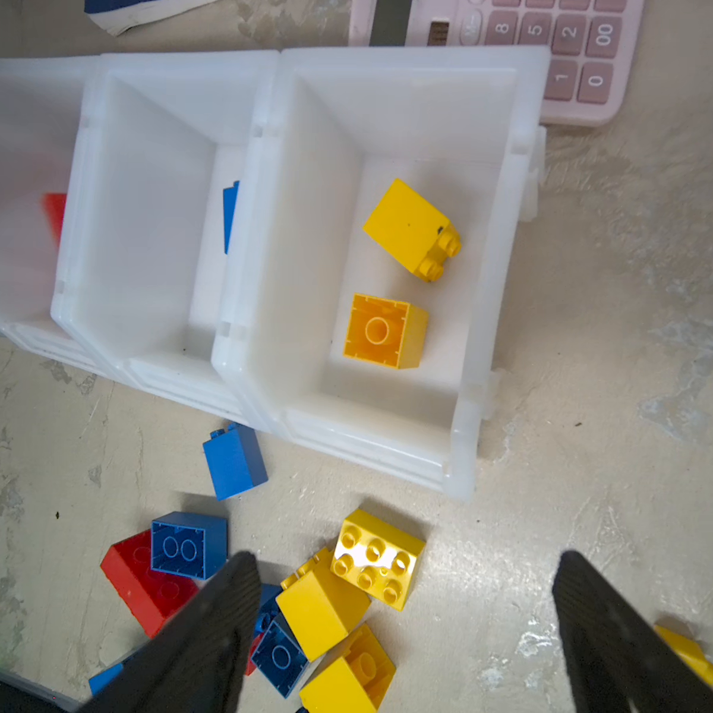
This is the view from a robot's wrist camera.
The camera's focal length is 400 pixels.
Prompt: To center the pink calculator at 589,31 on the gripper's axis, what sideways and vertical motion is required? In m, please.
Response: right 0.095, up 0.132

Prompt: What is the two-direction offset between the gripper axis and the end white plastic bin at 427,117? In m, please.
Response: right 0.012, up 0.095

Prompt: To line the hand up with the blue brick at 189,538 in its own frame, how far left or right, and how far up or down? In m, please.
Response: left 0.150, down 0.149

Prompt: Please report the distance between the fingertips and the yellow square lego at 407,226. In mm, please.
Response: 160

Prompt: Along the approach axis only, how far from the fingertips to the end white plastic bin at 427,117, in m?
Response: 0.157

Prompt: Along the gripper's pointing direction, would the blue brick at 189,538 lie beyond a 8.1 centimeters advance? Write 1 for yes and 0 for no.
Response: 1

